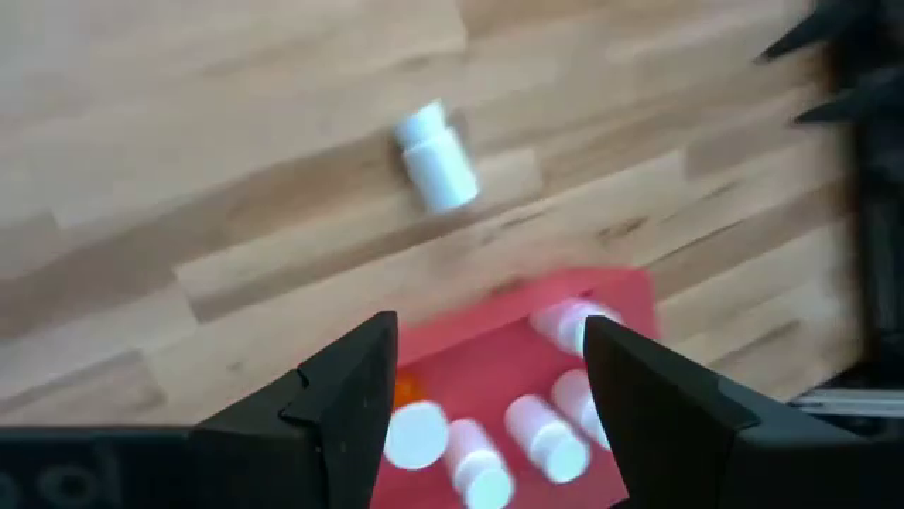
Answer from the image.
width of the white bottle at x=557, y=451?
a: 39 millimetres
b: 84 millimetres
=> a
Actual length of the white bottle at x=557, y=451, please.
a: 153 millimetres
b: 39 millimetres
c: 20 millimetres
d: 77 millimetres
=> d
